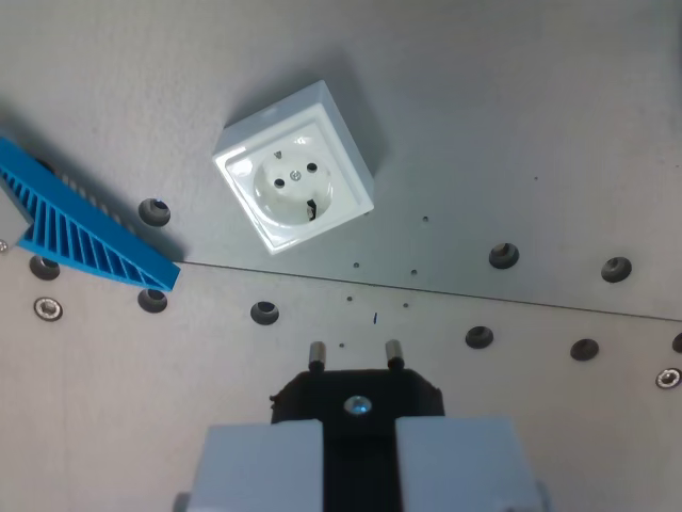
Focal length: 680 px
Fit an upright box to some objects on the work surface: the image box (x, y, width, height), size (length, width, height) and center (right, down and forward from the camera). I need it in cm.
1. white power socket: [213, 81, 161, 173], [5.9, 5.8, 5.1], [-2.1, -4.7, 34.1] cm

